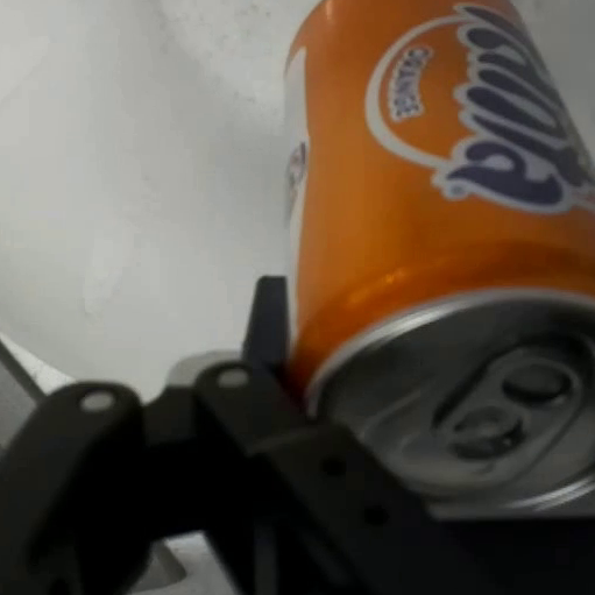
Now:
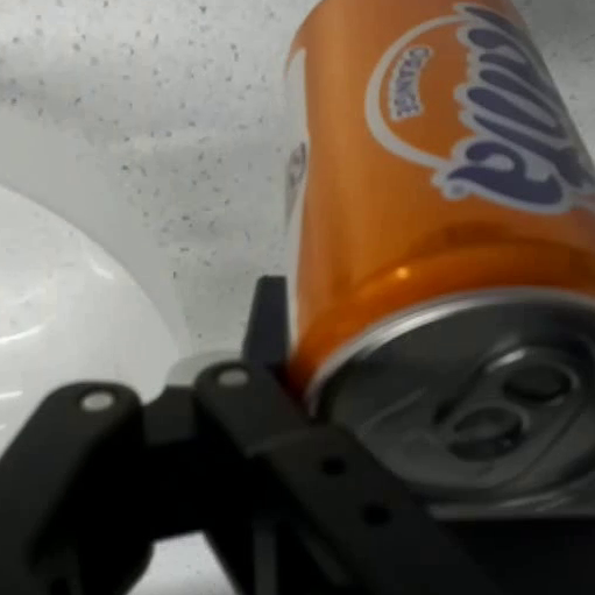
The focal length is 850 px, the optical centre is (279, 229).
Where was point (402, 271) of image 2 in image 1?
moved
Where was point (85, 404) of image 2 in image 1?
on the gripper
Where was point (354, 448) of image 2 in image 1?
on the gripper
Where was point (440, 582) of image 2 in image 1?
on the gripper
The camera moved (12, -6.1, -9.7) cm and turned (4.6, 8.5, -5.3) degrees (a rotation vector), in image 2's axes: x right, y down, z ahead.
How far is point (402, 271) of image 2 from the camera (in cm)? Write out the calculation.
In image 1: it moved, so can't triangulate
Depth by eye: about 12.0 cm
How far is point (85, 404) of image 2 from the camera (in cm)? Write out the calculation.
In image 1: it moves with the camera, so can't triangulate
Depth by eye: about 11.5 cm
